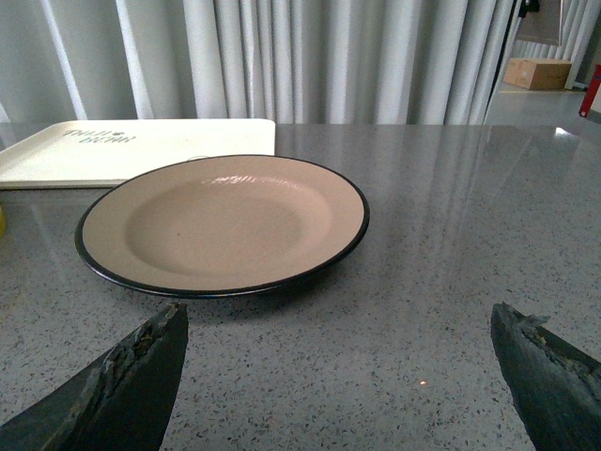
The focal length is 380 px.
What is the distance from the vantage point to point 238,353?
0.232 meters

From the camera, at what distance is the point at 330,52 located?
674mm

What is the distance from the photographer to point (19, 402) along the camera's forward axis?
0.667 ft

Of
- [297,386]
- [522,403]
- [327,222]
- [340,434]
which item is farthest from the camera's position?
[327,222]

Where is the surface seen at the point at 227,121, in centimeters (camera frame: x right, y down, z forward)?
(-13.5, -20.1, 69.2)

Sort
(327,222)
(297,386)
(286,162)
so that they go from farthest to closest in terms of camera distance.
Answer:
(286,162) > (327,222) > (297,386)

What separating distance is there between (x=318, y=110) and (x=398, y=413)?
62.7 centimetres

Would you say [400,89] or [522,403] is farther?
[400,89]

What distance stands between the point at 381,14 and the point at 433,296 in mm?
572

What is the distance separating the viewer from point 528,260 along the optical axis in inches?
12.82

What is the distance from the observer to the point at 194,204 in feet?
1.179

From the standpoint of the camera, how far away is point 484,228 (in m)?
0.375

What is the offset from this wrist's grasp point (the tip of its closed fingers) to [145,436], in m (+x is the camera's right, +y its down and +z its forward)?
(-0.041, 0.022, -0.021)

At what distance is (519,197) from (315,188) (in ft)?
0.856

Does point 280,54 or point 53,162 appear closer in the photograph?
point 53,162

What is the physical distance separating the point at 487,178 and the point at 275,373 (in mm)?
404

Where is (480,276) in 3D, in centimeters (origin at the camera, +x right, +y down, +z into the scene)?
(14.7, 3.8, 30.5)

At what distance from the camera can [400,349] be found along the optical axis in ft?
0.777

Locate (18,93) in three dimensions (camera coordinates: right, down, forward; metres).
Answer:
(-0.534, -0.259, 0.700)

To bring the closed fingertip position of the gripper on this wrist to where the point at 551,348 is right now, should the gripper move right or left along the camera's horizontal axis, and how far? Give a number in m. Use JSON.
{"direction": "right", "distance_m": 0.046}

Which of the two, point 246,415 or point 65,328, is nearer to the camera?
point 246,415

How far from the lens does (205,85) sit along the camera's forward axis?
2.214 ft

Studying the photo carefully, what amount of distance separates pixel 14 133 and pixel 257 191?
1.792 ft

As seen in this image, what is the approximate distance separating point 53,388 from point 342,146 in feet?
1.630

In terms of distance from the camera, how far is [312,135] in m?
0.648

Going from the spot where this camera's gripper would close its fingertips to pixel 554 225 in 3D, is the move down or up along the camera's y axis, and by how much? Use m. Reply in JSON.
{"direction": "up", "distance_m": 0.027}

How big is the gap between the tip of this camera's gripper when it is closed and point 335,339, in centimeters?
15.2
